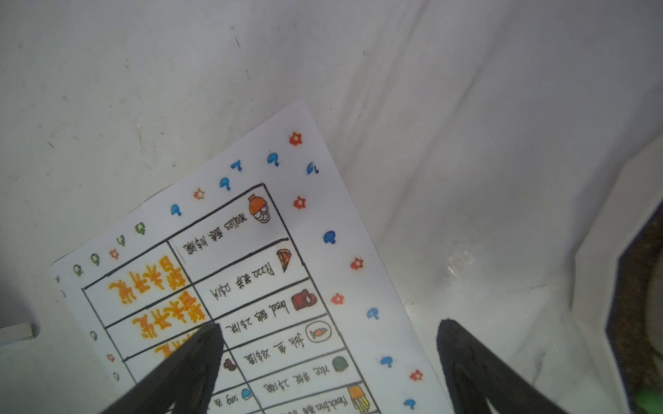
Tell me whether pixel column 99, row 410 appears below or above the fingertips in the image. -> Below.
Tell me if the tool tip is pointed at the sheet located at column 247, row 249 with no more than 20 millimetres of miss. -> No.
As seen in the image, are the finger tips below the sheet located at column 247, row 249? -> Yes.
